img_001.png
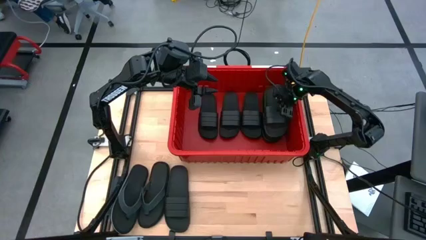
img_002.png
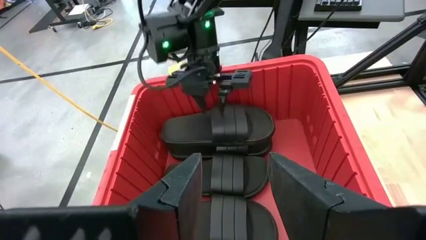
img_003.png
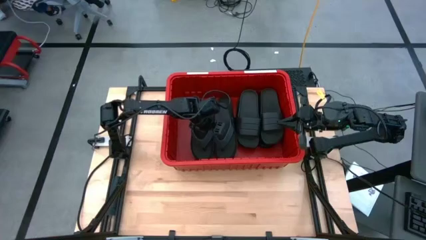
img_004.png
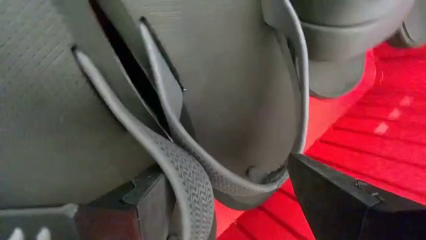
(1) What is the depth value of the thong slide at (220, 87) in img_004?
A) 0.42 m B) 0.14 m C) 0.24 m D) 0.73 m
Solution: B
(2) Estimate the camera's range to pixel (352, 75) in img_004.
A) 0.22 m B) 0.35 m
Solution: A
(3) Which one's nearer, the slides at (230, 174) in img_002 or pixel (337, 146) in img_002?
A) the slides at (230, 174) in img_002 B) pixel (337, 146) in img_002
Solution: B
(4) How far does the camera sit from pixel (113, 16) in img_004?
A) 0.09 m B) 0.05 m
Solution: A
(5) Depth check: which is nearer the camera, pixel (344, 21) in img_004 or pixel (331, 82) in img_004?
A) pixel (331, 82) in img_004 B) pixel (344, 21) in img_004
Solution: B
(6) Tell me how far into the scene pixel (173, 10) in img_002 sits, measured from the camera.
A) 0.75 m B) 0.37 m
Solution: B
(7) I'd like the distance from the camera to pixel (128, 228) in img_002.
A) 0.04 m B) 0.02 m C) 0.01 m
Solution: A
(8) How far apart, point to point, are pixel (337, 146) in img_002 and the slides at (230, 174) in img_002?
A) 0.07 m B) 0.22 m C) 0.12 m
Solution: B
